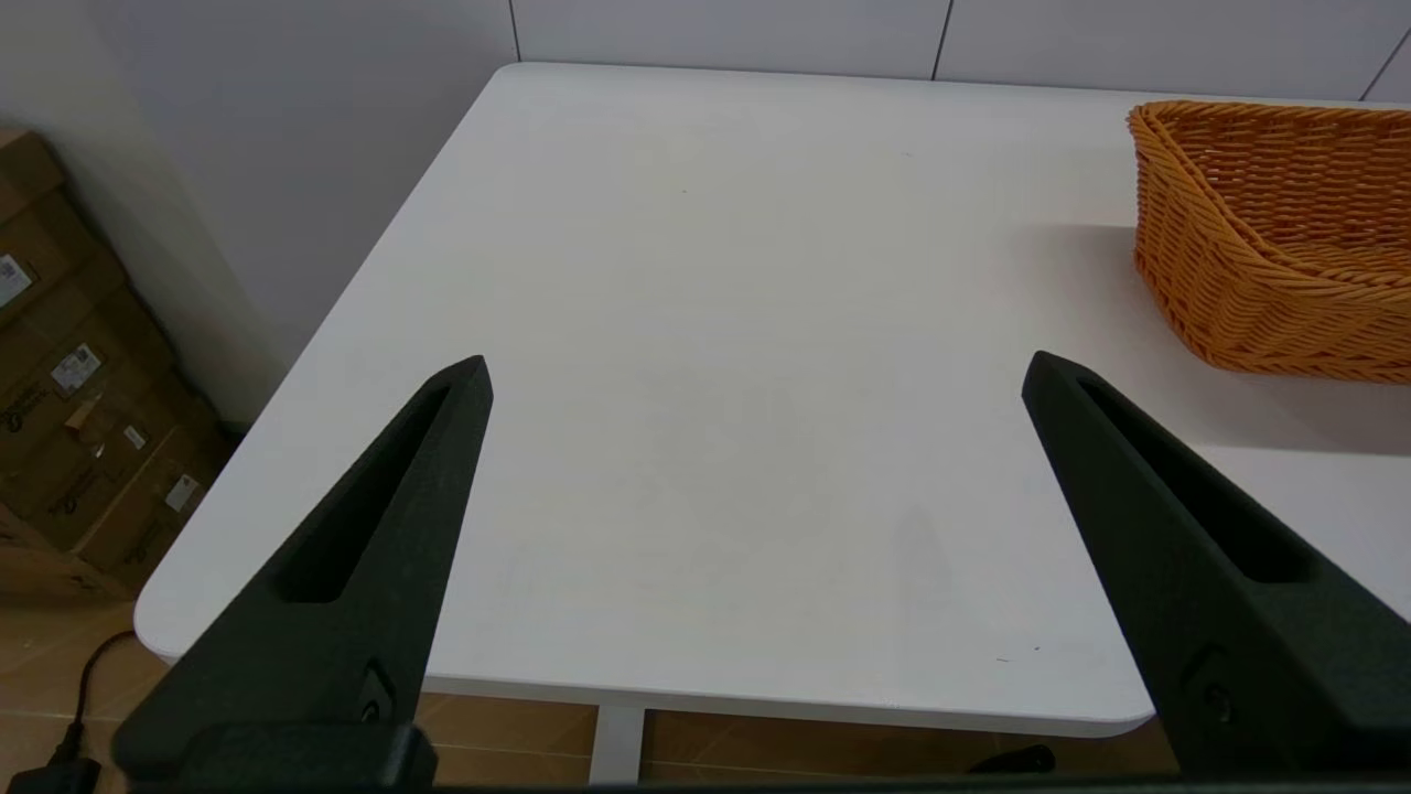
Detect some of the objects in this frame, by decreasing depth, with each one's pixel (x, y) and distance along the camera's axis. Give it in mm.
1. brown cardboard box: [122, 548], 1062 mm
2. brown cardboard box: [114, 357], 1003 mm
3. brown cardboard box: [52, 502], 943 mm
4. brown cardboard box: [49, 320], 906 mm
5. brown cardboard box: [40, 244], 881 mm
6. brown wicker basket: [1270, 238], 491 mm

